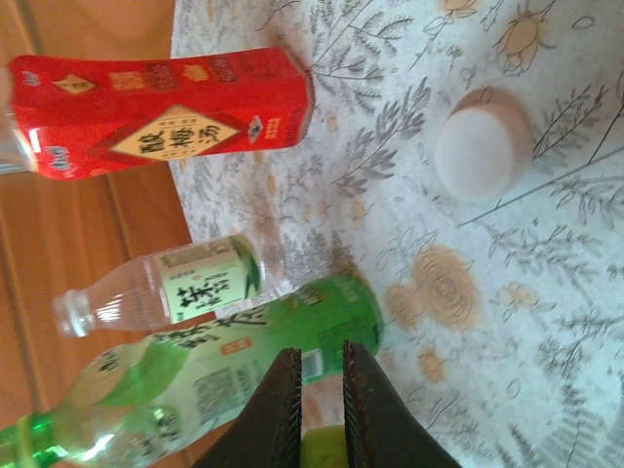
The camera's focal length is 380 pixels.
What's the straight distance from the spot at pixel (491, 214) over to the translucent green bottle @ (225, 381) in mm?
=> 162mm
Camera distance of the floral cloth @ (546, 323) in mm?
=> 156mm
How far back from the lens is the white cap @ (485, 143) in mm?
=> 148mm
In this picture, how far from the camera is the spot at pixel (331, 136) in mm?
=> 259mm
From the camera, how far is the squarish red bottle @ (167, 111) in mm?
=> 218mm
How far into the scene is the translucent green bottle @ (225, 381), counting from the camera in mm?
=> 211mm
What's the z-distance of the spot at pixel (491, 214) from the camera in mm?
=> 166mm
